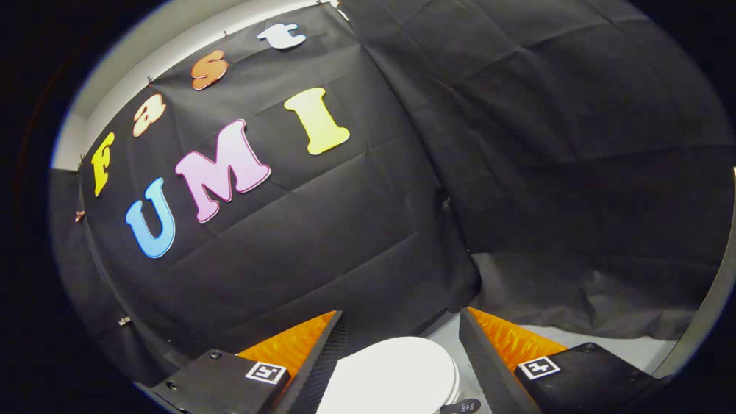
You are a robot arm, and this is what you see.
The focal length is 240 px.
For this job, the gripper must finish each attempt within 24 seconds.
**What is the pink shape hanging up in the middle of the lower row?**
The letter M

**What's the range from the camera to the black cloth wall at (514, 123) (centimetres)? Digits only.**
52.3

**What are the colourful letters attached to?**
A black cloth backdrop

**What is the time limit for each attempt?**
Each attempt must be finished within 24 seconds.

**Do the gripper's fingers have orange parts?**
Yes, they do

